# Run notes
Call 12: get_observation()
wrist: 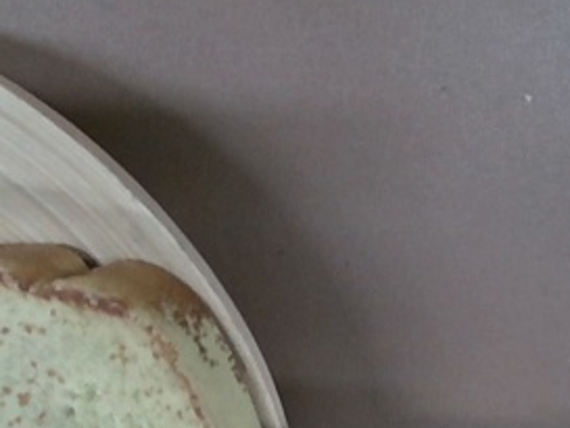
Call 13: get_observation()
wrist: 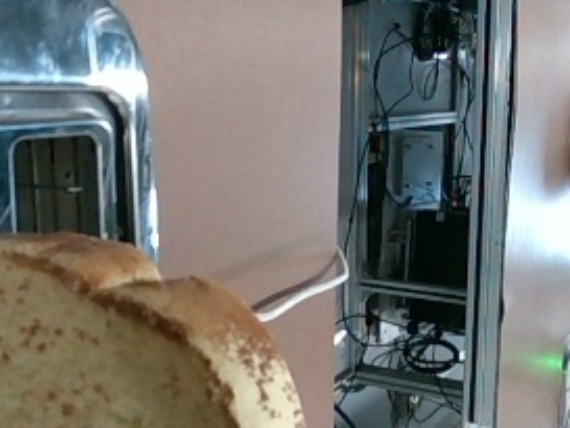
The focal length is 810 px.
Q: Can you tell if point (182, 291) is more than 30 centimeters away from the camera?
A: no
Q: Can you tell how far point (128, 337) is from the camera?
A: 16.4 centimeters
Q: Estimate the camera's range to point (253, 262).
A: 68.5 centimeters
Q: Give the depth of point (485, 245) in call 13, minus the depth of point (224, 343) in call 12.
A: 117.8 centimeters
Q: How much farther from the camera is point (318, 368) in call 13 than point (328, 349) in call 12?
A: 56.5 centimeters
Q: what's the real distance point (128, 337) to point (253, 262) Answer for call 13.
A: 52.2 centimeters
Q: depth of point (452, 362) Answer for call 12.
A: 22.4 centimeters
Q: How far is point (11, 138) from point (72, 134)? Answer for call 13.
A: 2.5 centimeters
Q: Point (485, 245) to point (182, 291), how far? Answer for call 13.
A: 125.0 centimeters
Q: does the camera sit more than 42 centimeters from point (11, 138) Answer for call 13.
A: no
